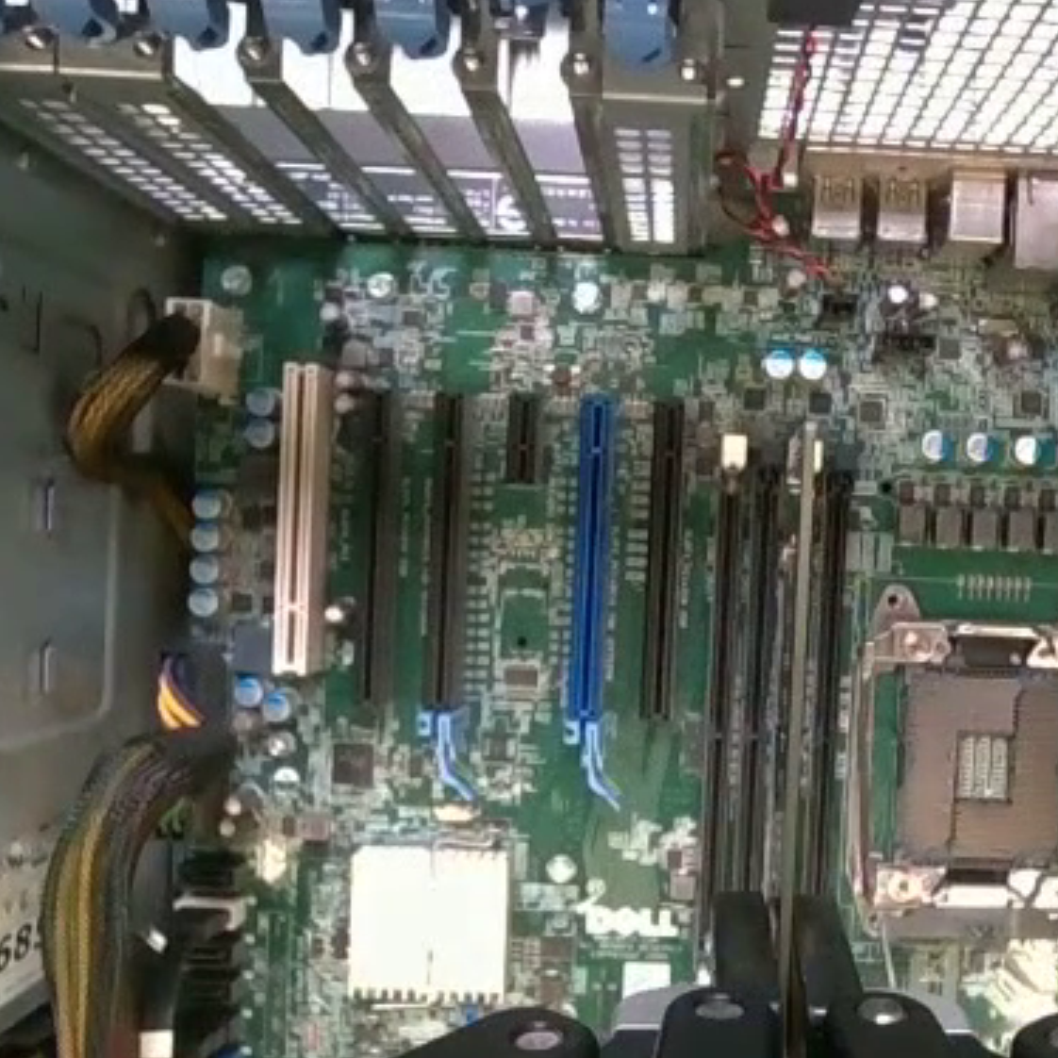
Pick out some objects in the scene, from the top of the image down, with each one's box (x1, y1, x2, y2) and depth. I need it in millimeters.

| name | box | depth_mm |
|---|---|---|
| white expansion slot | [272, 362, 337, 676] | 303 |
| black memory slot | [422, 393, 470, 710] | 312 |
| black memory slot | [348, 393, 402, 704] | 311 |
| blue expansion slot | [566, 396, 620, 809] | 315 |
| black memory slot | [642, 402, 685, 721] | 316 |
| black memory slot | [736, 467, 781, 891] | 320 |
| black memory slot | [699, 472, 744, 917] | 321 |
| black memory slot | [798, 472, 854, 897] | 321 |

